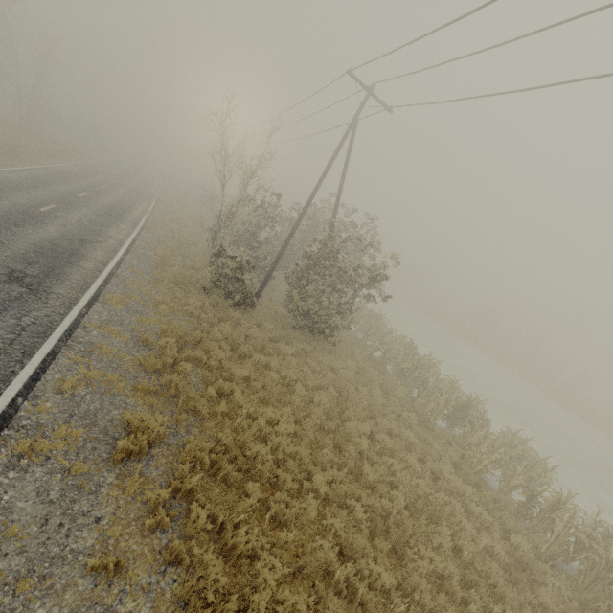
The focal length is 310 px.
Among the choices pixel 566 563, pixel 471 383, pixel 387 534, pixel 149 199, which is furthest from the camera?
pixel 149 199

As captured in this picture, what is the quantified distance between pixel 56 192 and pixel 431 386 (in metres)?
23.3

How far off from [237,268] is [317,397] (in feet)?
24.1

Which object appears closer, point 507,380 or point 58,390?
point 58,390

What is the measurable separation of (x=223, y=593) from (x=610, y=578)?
9637 millimetres

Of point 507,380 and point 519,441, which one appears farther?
point 507,380

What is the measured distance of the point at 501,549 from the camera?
777 centimetres

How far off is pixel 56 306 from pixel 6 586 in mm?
6727

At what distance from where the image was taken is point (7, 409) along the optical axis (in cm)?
538

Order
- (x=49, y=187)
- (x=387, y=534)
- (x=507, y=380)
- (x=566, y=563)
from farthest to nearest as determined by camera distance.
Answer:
1. (x=507, y=380)
2. (x=49, y=187)
3. (x=566, y=563)
4. (x=387, y=534)

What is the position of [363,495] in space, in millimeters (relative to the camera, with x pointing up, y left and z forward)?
(-4419, -1331, 7160)

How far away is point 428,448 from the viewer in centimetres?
1053

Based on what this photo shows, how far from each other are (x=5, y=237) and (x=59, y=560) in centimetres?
1103

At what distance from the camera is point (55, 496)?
15.3 feet

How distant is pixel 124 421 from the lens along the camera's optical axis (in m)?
6.05

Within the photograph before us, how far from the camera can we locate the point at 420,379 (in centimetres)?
1667

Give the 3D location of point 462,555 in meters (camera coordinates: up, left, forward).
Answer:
(-6.04, -3.78, 7.45)

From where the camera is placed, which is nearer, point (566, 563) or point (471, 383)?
point (566, 563)

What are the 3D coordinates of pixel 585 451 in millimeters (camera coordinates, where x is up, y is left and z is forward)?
(-10260, -19742, 21672)

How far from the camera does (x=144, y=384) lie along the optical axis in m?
7.23

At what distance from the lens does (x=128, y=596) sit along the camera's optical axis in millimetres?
4047
